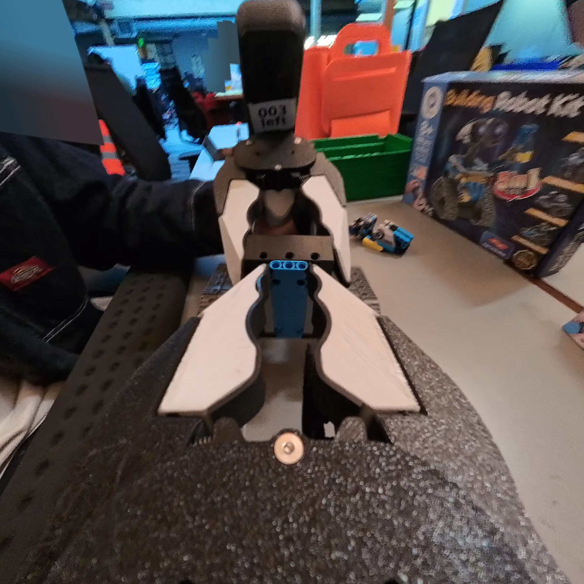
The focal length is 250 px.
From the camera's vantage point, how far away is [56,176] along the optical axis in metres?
0.301

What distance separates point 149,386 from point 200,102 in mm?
3434

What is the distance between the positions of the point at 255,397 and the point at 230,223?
136mm

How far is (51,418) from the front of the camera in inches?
8.61

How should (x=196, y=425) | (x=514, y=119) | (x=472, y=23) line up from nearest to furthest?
(x=196, y=425)
(x=514, y=119)
(x=472, y=23)

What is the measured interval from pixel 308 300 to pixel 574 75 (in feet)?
1.332

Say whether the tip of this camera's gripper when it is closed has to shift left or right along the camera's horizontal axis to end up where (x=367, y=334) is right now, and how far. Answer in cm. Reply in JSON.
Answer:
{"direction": "right", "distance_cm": 2.7}

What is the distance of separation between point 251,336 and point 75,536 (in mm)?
56

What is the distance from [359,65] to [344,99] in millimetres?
73

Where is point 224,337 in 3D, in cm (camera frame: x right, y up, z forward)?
(-2.3, -1.6, 8.5)

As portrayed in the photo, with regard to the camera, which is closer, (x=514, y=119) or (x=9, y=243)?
(x=9, y=243)

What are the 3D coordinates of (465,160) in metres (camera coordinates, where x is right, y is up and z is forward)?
(0.289, 0.219, 0.407)

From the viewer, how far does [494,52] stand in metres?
2.586

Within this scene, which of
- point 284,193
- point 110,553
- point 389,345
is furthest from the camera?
point 284,193

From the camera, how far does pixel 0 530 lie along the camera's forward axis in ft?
0.538

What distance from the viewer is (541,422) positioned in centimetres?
21.8

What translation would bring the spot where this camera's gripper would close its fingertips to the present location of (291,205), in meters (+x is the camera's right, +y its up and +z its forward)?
(0.000, 0.064, 0.071)

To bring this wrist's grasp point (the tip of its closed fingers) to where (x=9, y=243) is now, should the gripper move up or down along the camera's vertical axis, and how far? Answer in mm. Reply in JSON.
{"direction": "up", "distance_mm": 35}

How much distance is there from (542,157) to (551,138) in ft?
0.066

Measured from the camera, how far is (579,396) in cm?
23.4

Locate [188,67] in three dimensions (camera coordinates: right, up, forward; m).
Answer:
(-1.962, 4.244, 4.642)

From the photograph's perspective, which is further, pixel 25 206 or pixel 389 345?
pixel 25 206

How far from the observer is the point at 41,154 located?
289mm

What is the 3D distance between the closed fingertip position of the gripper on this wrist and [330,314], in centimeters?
6.4

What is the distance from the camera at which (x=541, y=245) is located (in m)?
0.338

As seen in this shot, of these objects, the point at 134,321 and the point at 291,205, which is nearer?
the point at 291,205

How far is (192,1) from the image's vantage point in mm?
4526
